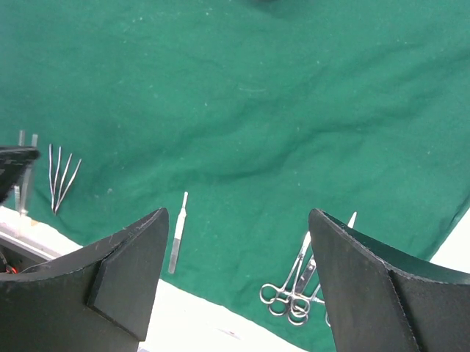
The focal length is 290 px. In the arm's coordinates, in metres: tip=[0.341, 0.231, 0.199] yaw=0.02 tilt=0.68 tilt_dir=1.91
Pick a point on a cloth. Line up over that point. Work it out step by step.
Cloth: pixel (280, 109)
Where the gripper would land: (279, 159)
Error right in the picture: about -0.001 m
Error up in the picture: about 0.054 m
Picture right, in the arm's axes = (cos(yaw), sin(yaw)) = (cos(0.02), sin(0.02)) = (1.000, 0.020)
Picture up, in the arm's axes = (-sin(yaw), cos(yaw)) = (-0.020, 1.000)
Move = error right * picture right + error up * picture up = -0.001 * (1.000, 0.020) + 0.054 * (-0.020, 1.000) = (-0.002, 0.054) m
New position = tip + move = (0.341, 0.231) + (-0.002, 0.054) = (0.339, 0.285) m
Distance to move = sqrt((-0.002)^2 + 0.054^2) = 0.054 m
Lined up to begin with (within 0.02 m)? 0.054 >= 0.02, so no
